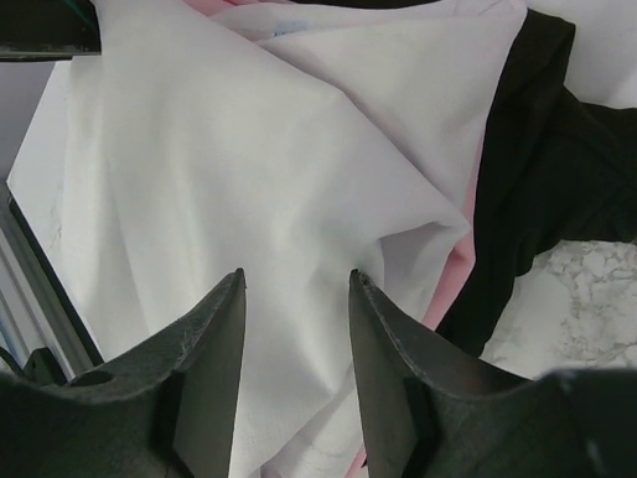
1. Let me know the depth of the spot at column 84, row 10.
211 mm
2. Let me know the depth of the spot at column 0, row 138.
479 mm
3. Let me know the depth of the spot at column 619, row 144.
165 mm
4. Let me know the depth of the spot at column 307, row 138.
168 mm
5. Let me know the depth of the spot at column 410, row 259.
168 mm
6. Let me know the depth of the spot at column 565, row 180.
172 mm
